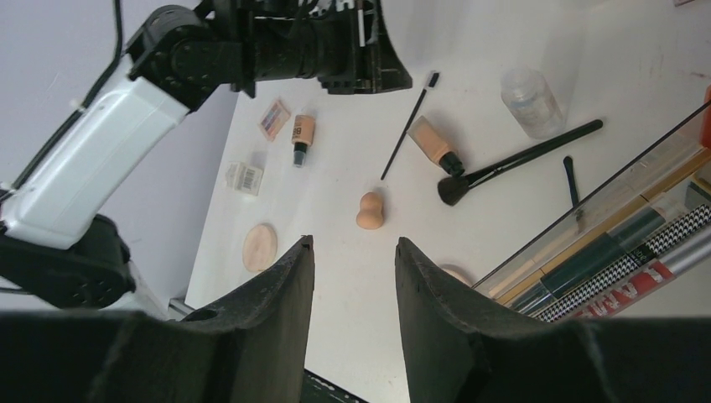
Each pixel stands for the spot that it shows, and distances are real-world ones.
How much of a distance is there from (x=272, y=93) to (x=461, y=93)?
45.6 cm

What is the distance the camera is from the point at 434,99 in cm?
51.8

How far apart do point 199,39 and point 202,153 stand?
0.659 meters

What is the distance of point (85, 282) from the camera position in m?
0.345

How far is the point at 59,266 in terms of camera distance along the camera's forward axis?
32.3cm

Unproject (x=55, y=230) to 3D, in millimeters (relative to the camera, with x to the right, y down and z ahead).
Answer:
(-267, 25, 315)

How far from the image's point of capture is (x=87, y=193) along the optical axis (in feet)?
1.031

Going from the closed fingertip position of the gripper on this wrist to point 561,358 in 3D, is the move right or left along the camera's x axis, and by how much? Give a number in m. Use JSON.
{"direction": "right", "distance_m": 0.021}

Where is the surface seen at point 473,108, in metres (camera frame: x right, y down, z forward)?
(0.151, -0.123, 0.475)

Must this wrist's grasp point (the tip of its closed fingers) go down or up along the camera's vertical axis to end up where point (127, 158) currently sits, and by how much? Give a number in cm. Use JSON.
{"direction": "up", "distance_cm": 5.5}

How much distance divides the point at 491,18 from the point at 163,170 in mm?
737

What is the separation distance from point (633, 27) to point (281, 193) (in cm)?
56.4

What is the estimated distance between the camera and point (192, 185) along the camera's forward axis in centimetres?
87.9

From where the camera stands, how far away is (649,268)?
0.655 ft

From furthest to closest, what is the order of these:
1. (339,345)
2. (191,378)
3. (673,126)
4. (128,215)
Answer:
(128,215) > (339,345) > (673,126) > (191,378)

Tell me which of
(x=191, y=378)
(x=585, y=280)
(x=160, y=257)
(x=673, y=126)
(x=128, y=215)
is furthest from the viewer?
(x=160, y=257)

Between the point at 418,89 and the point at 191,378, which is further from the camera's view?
the point at 418,89

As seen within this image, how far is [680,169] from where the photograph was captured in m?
0.205

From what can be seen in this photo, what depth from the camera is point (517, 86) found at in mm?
331

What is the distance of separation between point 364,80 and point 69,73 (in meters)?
0.642

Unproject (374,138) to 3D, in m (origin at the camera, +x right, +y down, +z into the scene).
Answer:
(0.025, -0.101, 0.574)

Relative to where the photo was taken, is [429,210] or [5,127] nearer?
[429,210]

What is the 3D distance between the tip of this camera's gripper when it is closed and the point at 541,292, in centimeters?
14.9

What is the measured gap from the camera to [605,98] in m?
0.379

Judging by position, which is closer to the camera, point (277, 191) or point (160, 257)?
point (277, 191)

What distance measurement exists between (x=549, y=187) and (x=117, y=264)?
46.2 cm

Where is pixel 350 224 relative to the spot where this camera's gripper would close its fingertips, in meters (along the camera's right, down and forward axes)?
(-0.012, 0.018, 0.413)
